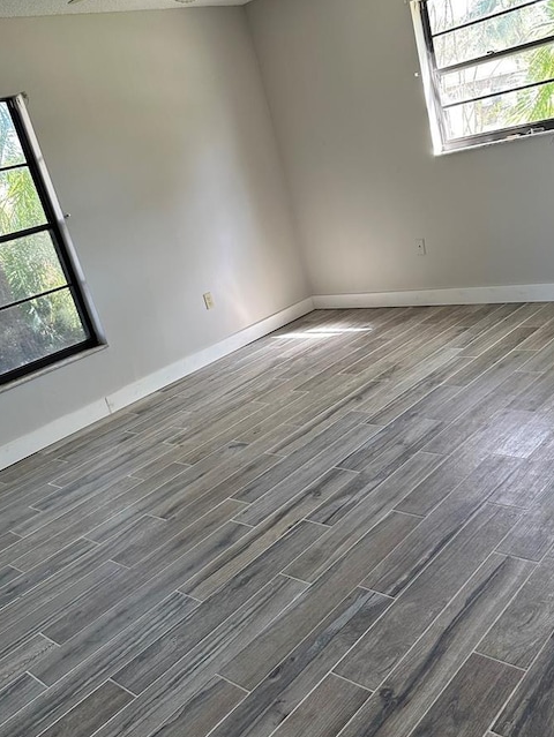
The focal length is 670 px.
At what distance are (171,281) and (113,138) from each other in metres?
1.05

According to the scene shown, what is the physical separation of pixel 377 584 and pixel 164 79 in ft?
13.4

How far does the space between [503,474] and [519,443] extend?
0.25m

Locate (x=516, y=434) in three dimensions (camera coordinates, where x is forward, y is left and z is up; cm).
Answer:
(289, -104, -28)

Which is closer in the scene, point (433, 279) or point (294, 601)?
point (294, 601)

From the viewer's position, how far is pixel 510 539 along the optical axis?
2219 mm

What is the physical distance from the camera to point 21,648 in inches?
93.1

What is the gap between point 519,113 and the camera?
4290 mm

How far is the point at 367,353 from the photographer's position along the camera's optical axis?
4.48 metres

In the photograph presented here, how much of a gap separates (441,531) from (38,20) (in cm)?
391

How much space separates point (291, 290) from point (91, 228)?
1936 mm

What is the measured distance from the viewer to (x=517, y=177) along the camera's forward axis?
4.38 meters

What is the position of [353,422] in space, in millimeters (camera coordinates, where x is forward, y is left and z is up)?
(3440, -394, -278)

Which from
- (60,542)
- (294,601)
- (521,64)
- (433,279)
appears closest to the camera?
(294,601)

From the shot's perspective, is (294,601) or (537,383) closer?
(294,601)

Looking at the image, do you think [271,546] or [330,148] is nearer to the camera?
[271,546]

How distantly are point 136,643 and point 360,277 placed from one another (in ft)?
12.9

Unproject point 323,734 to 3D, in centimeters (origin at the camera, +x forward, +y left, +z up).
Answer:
(169, -12, -92)

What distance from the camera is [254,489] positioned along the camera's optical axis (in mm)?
3038

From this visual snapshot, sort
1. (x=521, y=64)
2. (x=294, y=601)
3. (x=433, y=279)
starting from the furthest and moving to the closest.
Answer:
(x=433, y=279)
(x=521, y=64)
(x=294, y=601)

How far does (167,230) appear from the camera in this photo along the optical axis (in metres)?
4.97

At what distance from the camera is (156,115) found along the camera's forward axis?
4.88m

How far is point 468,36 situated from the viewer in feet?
14.4
